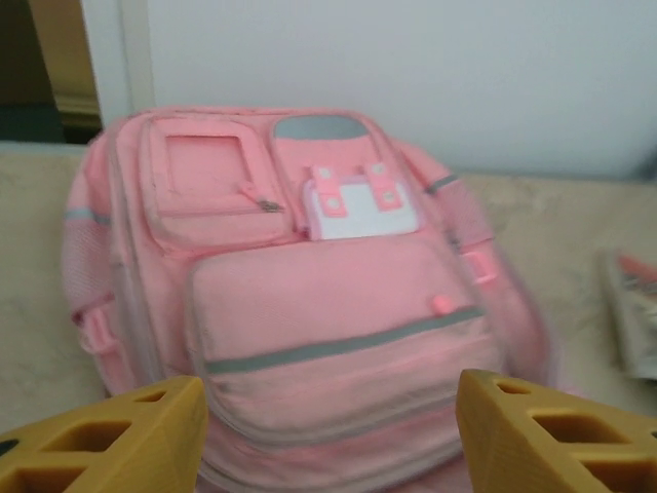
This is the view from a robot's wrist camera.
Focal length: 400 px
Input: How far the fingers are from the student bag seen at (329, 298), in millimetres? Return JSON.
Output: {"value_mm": 192}
